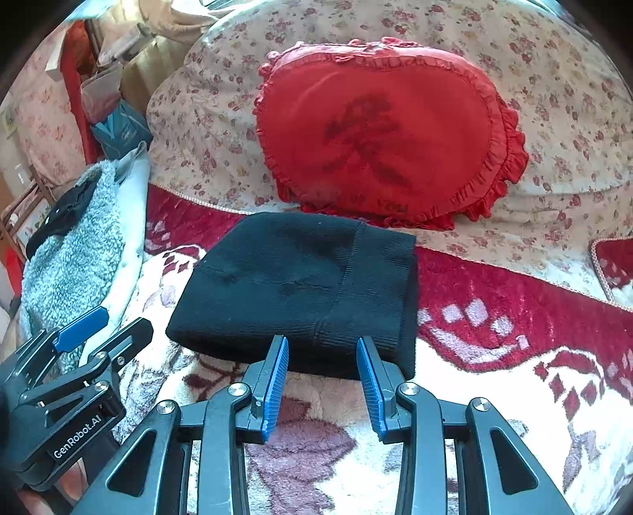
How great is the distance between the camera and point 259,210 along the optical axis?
0.467 meters

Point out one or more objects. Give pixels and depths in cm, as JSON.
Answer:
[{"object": "black pants", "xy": [301, 285], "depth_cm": 19.4}, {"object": "red heart-shaped cushion", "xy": [380, 131], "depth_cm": 26.1}]

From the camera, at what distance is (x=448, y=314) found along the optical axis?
7.88 inches

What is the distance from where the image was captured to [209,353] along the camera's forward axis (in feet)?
0.633

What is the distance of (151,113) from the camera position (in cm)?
52.3

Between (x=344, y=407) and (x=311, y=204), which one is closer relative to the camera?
(x=344, y=407)

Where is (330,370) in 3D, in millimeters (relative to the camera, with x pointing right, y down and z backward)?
(9, 68, -176)

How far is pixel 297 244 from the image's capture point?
21.6 cm

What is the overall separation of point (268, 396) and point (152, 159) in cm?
79.3

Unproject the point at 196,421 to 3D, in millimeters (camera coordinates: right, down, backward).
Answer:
(-40, 46, -63)

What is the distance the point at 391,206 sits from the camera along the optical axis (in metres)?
0.322

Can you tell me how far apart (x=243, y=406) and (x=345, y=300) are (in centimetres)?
11.8

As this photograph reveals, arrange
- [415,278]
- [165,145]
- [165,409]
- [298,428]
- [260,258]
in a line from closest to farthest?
[165,409]
[298,428]
[415,278]
[260,258]
[165,145]

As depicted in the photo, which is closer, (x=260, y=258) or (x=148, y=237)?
(x=260, y=258)

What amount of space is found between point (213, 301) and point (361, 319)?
0.119 metres

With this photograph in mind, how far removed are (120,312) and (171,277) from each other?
0.107 m

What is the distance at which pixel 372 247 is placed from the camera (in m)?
0.197

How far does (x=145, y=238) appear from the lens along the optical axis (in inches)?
15.22
